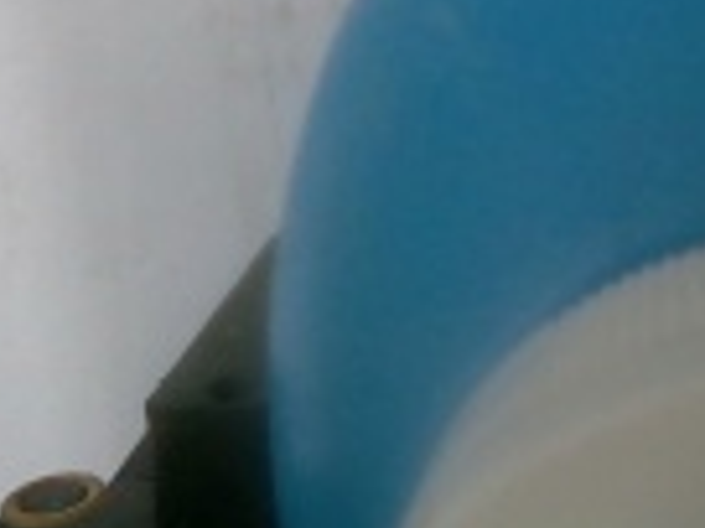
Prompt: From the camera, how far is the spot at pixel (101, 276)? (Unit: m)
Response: 0.245 metres, roughly.

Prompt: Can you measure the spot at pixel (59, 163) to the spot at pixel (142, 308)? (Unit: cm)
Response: Around 3.3 centimetres, point to point.

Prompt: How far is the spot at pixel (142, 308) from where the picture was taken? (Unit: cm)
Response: About 24.5 centimetres from the camera.

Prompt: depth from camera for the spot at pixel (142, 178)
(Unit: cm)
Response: Roughly 23.6 centimetres.

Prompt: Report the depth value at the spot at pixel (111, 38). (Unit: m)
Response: I'd estimate 0.229 metres.

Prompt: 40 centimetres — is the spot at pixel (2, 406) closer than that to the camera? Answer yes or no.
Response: Yes.

